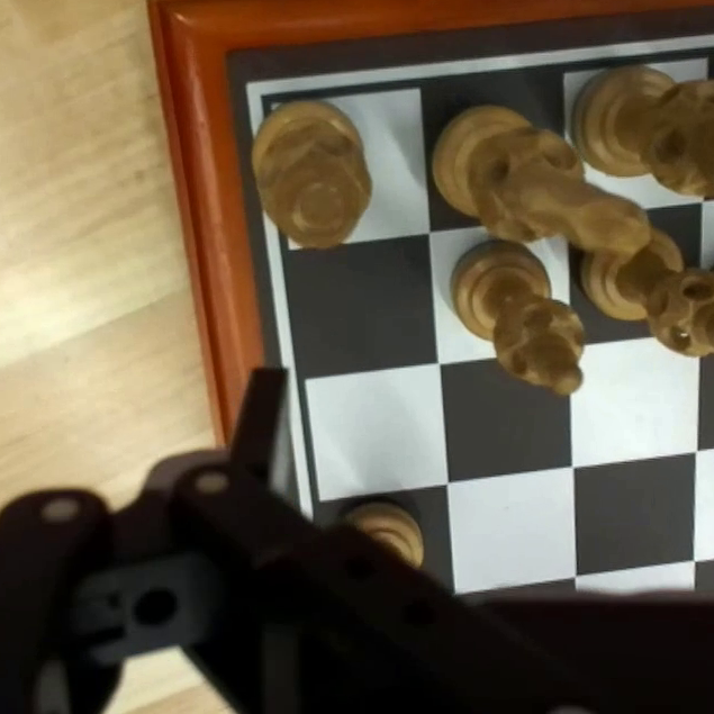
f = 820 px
Query: Please give distance of the dark square at 638,493 from the chessboard at 572,493. Give it in centimeters.
Result: 2.2 cm.
Query: I'd like to know the width of the dark square at 638,493. Give it in centimeters.
Result: 3.9 cm.
